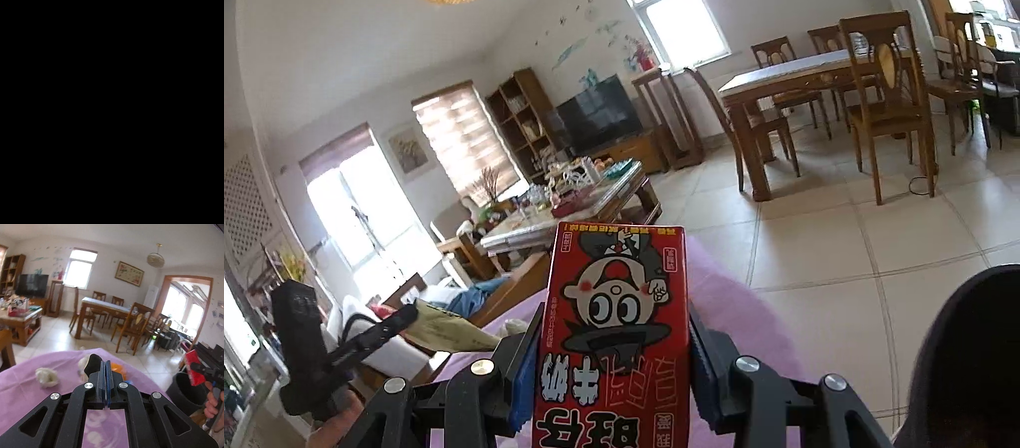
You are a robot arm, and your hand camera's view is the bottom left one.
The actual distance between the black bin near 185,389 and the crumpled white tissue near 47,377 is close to seventy-six centimetres.
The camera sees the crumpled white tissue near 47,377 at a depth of twenty-four centimetres.
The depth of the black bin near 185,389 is fifty-two centimetres.
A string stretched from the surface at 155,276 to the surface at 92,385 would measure four hundred fifty-one centimetres.
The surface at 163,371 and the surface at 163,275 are three hundred forty-eight centimetres apart.
